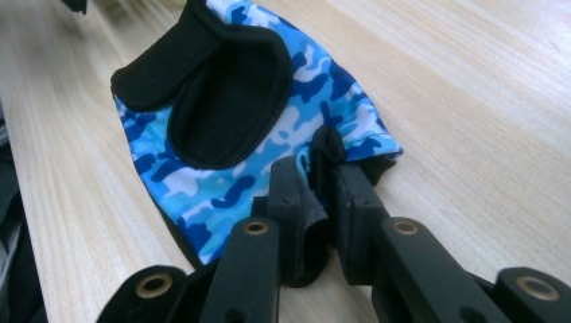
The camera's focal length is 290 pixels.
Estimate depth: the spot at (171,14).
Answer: 19.0 cm
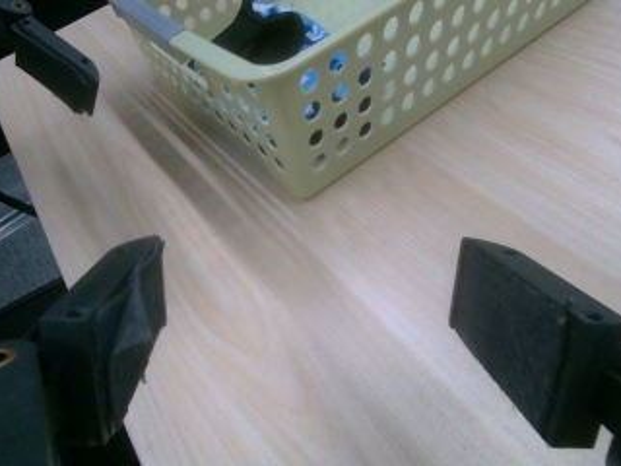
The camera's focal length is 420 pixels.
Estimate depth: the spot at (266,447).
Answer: 15.7 cm
